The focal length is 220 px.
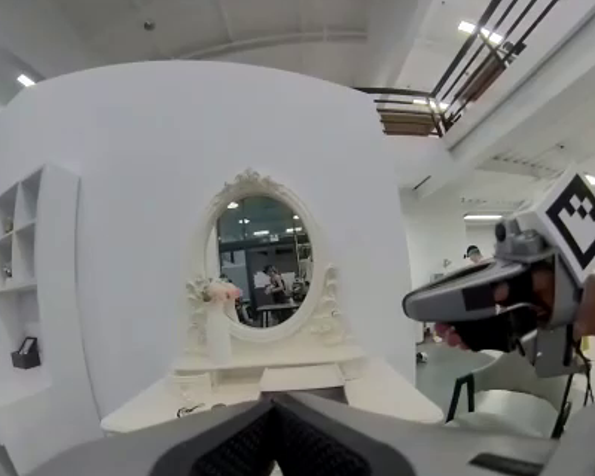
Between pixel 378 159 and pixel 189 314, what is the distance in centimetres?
107.0

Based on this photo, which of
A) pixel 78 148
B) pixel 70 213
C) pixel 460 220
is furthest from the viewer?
pixel 460 220

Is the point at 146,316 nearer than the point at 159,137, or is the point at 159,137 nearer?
the point at 146,316

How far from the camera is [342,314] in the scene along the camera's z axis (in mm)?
831

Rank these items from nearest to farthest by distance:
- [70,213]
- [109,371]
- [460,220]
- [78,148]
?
1. [109,371]
2. [70,213]
3. [78,148]
4. [460,220]

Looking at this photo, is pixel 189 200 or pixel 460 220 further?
pixel 460 220

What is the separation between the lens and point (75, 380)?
657 millimetres

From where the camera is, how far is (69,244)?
860mm

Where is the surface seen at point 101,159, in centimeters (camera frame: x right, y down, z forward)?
(-109.0, -51.5, 101.8)

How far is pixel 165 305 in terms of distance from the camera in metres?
0.856

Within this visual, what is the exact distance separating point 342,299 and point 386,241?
0.995 ft

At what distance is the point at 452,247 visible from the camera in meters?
3.657

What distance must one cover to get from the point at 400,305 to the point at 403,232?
30.7 cm

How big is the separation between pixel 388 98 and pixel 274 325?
3064 mm

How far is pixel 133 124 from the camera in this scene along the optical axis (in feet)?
3.489

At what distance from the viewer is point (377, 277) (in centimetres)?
90.4

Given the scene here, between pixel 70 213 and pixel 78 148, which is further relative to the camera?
pixel 78 148

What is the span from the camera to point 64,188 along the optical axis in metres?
0.873

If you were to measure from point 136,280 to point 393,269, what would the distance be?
3.800ft

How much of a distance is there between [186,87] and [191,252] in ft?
3.194

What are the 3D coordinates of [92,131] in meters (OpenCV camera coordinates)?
(-1.239, -0.758, 1.066)

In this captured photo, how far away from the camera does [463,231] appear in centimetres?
375.3

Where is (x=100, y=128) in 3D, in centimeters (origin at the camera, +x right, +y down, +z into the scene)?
(-117.2, -75.9, 106.8)
